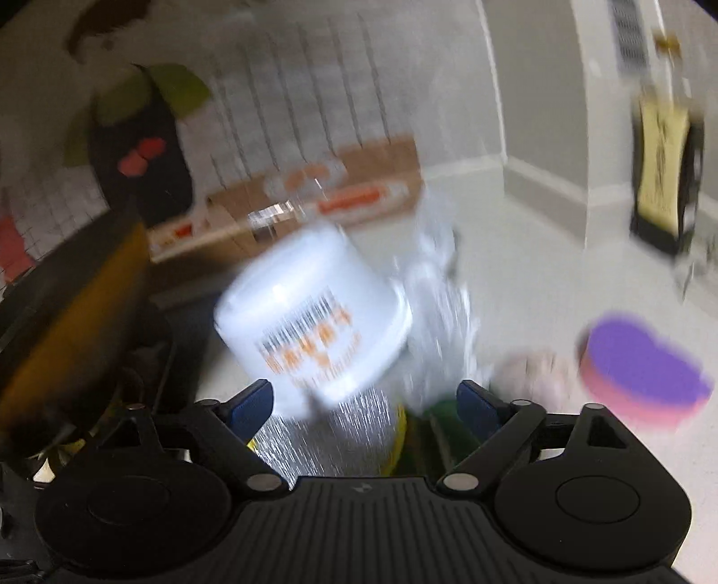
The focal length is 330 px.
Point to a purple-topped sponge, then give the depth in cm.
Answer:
(646, 363), 16.4 cm

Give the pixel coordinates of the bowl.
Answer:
(314, 322)

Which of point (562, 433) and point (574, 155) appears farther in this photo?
point (574, 155)

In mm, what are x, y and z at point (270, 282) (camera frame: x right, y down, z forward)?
(-57, -14, 199)

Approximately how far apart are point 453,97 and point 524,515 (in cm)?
50.5

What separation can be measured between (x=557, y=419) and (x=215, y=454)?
0.296 feet

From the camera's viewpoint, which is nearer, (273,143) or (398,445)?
(398,445)

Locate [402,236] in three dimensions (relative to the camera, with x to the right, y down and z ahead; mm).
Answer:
(51, -91, 438)

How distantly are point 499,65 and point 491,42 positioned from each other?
4.1cm

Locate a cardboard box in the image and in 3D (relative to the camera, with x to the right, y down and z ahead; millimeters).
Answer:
[314,193], at (-70, -159, 455)

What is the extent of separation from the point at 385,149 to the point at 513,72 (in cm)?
22.5

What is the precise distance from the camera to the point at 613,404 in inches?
6.76

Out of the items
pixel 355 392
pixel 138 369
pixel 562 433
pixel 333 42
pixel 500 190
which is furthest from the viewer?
pixel 500 190

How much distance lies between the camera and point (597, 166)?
11.52 inches

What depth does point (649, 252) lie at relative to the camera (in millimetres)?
295

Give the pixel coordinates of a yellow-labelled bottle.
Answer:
(665, 180)

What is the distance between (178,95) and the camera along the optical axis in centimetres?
33.5

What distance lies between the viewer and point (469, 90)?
0.40 metres

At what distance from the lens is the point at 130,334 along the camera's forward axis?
0.697ft

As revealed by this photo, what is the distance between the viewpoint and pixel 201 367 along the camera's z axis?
30.4 centimetres

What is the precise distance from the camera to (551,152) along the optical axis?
35.4 centimetres
